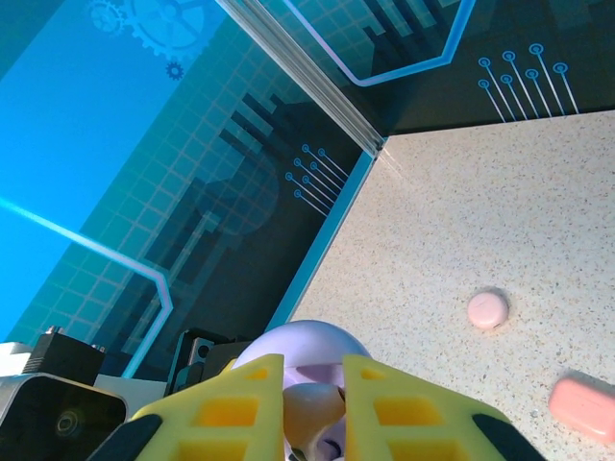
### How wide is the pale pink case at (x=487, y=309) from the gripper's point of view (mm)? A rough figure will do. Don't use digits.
Forty-six millimetres.

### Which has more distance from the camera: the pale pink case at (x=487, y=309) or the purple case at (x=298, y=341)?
The pale pink case.

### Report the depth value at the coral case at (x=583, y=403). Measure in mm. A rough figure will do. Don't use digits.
Three hundred fifty-nine millimetres.

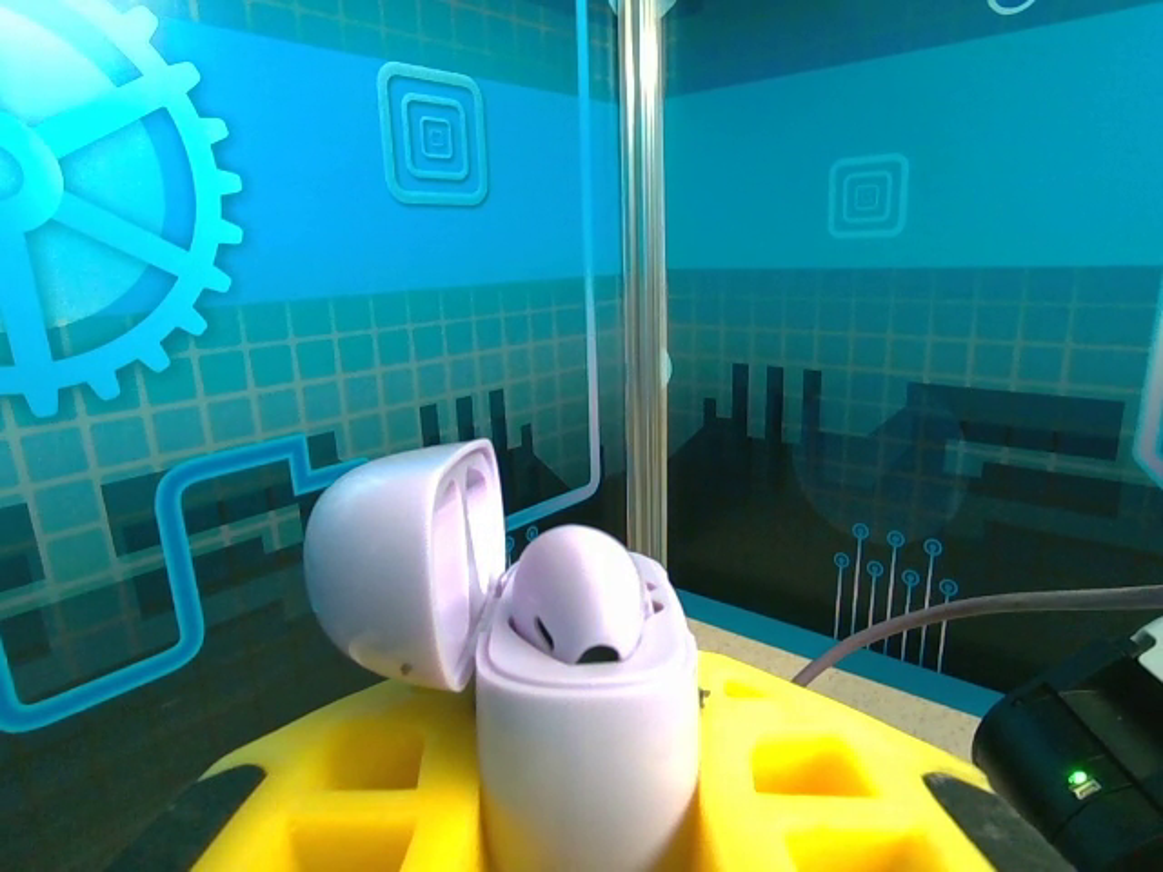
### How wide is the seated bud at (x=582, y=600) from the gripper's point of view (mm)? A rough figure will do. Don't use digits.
Thirteen millimetres.

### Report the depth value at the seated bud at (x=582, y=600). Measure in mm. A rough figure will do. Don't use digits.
Sixty millimetres.

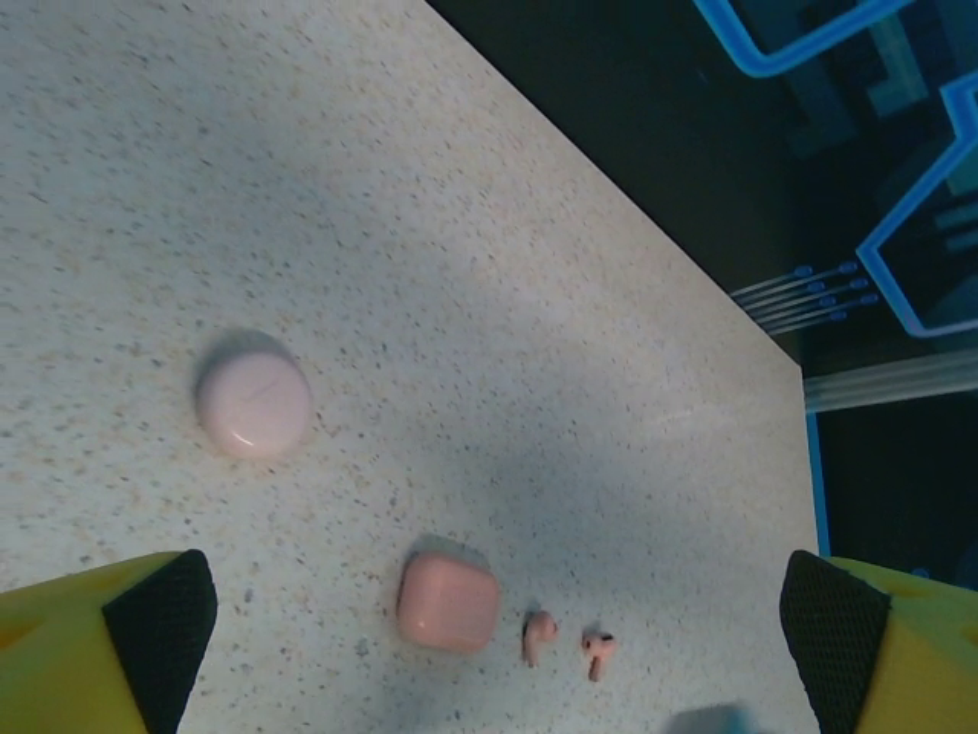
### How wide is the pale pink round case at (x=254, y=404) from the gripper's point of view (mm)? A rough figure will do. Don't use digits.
Forty-seven millimetres.

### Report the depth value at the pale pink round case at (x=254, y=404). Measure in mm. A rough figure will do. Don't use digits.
Two hundred fifty-three millimetres.

